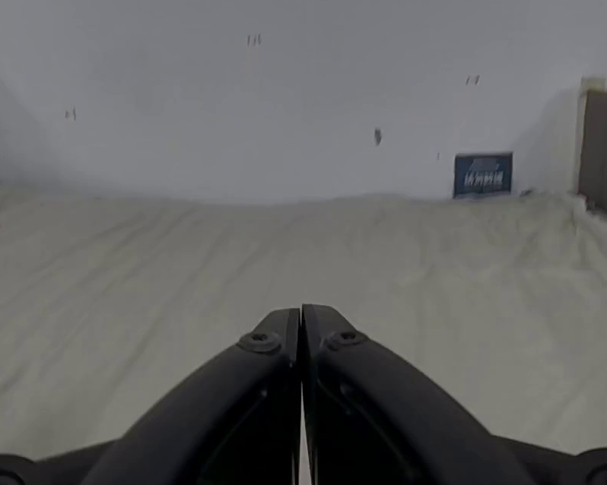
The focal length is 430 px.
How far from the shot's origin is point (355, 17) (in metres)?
1.03

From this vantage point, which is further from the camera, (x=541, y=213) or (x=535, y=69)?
(x=535, y=69)

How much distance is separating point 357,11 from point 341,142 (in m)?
0.37

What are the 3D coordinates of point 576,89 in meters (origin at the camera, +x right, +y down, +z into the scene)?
(0.802, -0.399, 1.040)

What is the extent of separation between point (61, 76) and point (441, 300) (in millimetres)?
1286

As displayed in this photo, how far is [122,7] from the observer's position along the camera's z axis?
1.08 meters

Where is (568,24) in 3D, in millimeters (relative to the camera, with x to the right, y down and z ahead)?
(768, -572, 965)

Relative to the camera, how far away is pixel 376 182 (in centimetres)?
122.0

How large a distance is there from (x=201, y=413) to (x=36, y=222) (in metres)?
1.20

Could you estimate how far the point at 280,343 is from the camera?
9.6cm

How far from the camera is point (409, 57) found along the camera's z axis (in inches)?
41.89

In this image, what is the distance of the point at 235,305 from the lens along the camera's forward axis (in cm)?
72.7

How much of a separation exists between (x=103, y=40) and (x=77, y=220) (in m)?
0.56

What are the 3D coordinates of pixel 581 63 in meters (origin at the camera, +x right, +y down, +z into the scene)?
(0.816, -0.468, 1.006)

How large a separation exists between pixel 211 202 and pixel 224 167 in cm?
12.3

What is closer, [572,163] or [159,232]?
[159,232]

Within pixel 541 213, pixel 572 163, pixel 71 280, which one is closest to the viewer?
pixel 71 280

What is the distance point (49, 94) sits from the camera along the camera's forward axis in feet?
4.02

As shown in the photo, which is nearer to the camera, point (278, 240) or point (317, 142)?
point (278, 240)

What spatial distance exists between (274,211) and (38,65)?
0.95m

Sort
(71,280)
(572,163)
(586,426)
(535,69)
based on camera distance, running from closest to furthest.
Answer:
(586,426) < (71,280) < (535,69) < (572,163)

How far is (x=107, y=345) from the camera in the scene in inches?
24.06

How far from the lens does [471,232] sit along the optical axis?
92.0 cm
